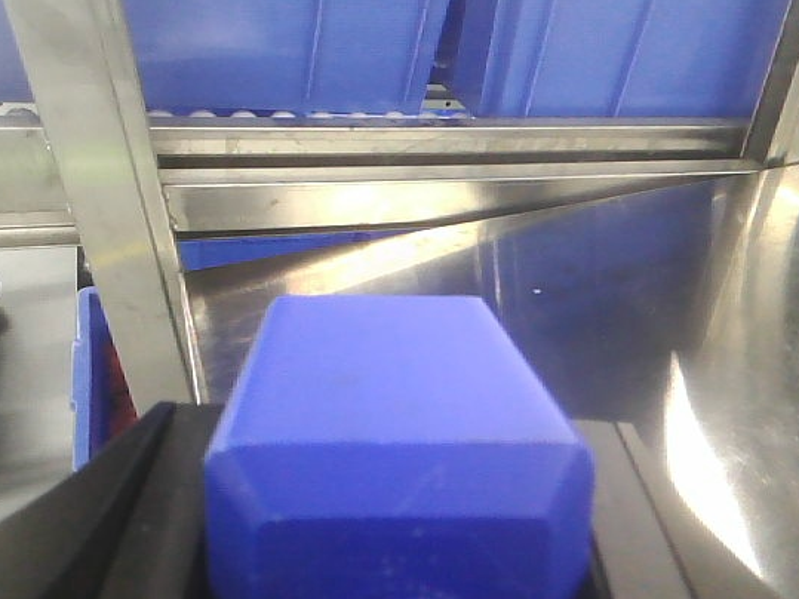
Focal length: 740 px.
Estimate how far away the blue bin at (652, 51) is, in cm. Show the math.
Physical size ≈ 28.7 cm
Edges: (457, 51), (774, 51)
Apparent size = 774 - 457 = 317 px
Distance = focal length * physical size / apparent size = 740 * 28.7 / 317 = 67.0 cm
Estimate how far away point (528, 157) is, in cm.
66.8
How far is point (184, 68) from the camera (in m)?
0.59
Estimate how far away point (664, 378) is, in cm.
47.5
